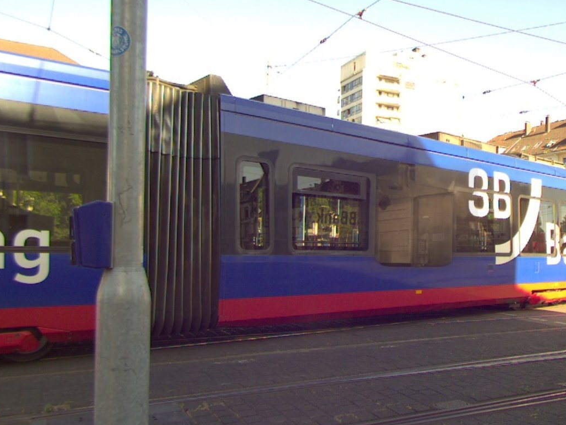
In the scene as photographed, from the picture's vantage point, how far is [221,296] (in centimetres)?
735

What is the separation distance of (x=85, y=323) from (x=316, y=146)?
13.0 feet

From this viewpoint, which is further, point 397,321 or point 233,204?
point 397,321

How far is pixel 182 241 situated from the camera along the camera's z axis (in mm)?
7066

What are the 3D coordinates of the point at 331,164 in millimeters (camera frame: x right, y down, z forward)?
(768, -710, 8462)

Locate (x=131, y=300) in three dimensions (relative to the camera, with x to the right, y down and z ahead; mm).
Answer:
(-1755, 1008, 6709)

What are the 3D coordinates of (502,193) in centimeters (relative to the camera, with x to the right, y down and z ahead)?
(461, -40, 1097)

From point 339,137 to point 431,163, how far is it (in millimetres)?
2218

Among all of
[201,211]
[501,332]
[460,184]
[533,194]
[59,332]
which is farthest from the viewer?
[533,194]

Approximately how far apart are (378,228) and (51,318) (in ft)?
16.1

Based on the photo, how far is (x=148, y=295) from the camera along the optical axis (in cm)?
683

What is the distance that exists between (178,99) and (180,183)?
1017 millimetres

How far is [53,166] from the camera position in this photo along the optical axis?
8.74 m

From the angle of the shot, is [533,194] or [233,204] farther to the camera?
[533,194]

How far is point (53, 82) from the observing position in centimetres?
644

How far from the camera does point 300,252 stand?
7.95 m

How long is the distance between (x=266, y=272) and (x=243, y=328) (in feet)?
4.72

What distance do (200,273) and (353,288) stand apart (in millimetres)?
2600

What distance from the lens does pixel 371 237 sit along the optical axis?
8971 mm

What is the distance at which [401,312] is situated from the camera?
34.6 ft

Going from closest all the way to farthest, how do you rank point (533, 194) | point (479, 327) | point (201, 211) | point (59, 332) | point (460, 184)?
point (59, 332)
point (201, 211)
point (479, 327)
point (460, 184)
point (533, 194)

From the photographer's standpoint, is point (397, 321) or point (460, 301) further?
point (460, 301)

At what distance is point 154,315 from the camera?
22.4 ft
